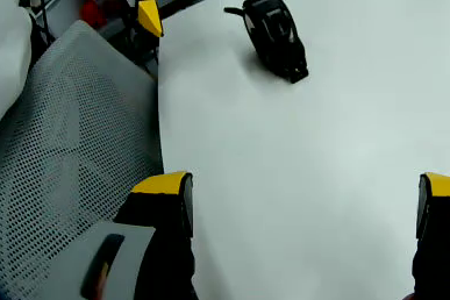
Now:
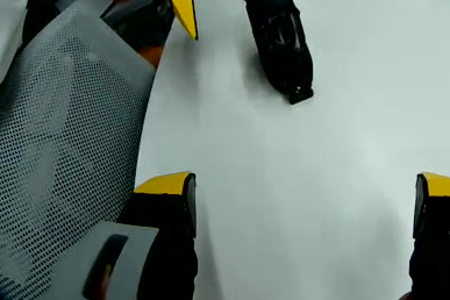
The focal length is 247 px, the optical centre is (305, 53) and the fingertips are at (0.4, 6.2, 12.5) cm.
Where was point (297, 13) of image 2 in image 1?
[287, 11]
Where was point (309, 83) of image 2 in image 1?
[304, 65]
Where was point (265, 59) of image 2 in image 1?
[264, 53]
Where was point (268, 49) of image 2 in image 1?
[268, 41]
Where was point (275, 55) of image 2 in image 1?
[275, 45]
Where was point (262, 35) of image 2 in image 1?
[262, 29]
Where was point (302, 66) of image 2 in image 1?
[298, 52]
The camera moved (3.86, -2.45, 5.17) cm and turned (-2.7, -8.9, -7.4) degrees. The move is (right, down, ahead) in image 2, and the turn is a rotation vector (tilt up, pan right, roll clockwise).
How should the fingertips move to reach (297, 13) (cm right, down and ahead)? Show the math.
In image 1: (287, 11)
Lens distortion: small
Without the rotation = (287, 11) rotated by (2.7, 8.9, 7.4) degrees = (332, -1)
Parallax in x = 332 − 297 = 35 px
Pixels from centre = 332 − 305 = 27 px
Depth = (focal length × move right − pixels from centre × move ahead) / parallax = (247 × 3.86 − 27 × 5.17) / 35 = (953.42 − 139.59) / 35 = 813.83 / 35 = 23.3 cm
Right of the camera = (x − centre x) × depth / focal length = (297 − 305) × 23.3 / 247 = -0.8 cm
Down from the camera = (y − centre y) × depth / focal length = (13 − 53) × 23.3 / 247 = -3.8 cm
Offset = (right, down, depth) − fingertips = (-0.8, -3.8, 23.3) − (0.4, 6.2, 12.5) = (-1.2, -10.0, 10.8) cm
Would the fingertips close on that exact spot? no
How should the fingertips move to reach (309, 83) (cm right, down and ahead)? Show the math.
In image 1: (304, 65)
Lens distortion: small
Without the rotation = (304, 65) rotated by (2.7, 8.9, 7.4) degrees = (342, 56)
Parallax in x = 342 − 309 = 33 px
Pixels from centre = 342 − 305 = 37 px
Depth = (focal length × move right − pixels from centre × move ahead) / parallax = (247 × 3.86 − 37 × 5.17) / 33 = (953.42 − 191.29) / 33 = 762.13 / 33 = 23.1 cm
Right of the camera = (x − centre x) × depth / focal length = (309 − 305) × 23.1 / 247 = 0.4 cm
Down from the camera = (y − centre y) × depth / focal length = (83 − 53) × 23.1 / 247 = 2.8 cm
Offset = (right, down, depth) − fingertips = (0.4, 2.8, 23.1) − (0.4, 6.2, 12.5) = (0.0, -3.4, 10.6) cm
Would the fingertips close on that exact spot? no
